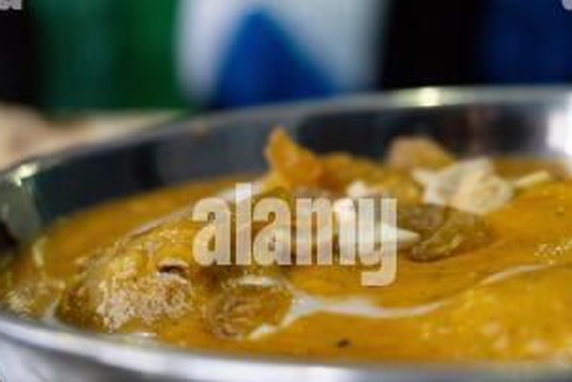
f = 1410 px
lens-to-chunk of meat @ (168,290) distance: 255 mm
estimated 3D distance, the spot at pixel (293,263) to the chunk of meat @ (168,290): 24 mm
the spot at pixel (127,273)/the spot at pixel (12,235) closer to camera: the spot at pixel (127,273)
